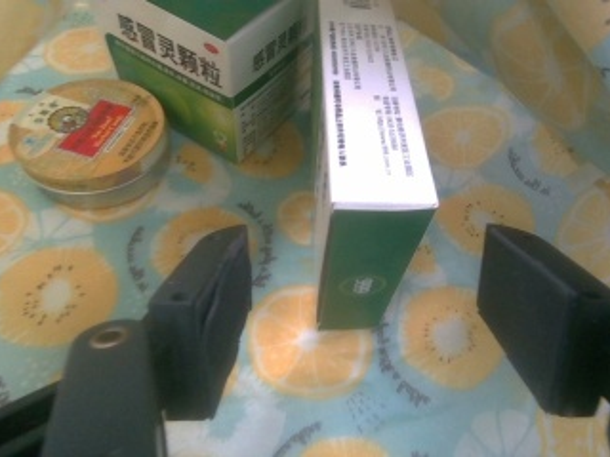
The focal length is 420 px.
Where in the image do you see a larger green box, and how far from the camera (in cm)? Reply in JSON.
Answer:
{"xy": [210, 65], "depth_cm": 17.9}

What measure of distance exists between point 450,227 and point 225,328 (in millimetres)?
145

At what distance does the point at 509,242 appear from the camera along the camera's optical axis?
8.8 cm

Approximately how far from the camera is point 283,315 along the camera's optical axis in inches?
7.14

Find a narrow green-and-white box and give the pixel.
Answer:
(370, 172)

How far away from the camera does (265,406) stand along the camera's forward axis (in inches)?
6.35

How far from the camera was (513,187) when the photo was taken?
20.9 centimetres

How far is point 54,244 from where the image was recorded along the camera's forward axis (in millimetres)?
193

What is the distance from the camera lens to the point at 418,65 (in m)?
0.260

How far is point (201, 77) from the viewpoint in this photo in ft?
0.618

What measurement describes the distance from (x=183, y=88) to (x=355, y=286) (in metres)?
0.130

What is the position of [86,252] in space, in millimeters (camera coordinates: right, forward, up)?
(-99, 192, -11)

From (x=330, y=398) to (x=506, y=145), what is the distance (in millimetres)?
165

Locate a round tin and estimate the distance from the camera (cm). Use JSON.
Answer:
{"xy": [86, 139], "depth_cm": 19.9}

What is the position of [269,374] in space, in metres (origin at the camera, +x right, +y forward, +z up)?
(-0.014, 0.168, -0.059)

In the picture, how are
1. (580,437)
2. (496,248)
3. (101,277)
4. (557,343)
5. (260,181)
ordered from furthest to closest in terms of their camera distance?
(260,181), (101,277), (580,437), (496,248), (557,343)

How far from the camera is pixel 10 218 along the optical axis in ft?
0.654

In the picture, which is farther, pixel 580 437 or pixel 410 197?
pixel 580 437

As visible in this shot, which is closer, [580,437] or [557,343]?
[557,343]

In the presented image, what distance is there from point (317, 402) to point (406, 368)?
0.039m
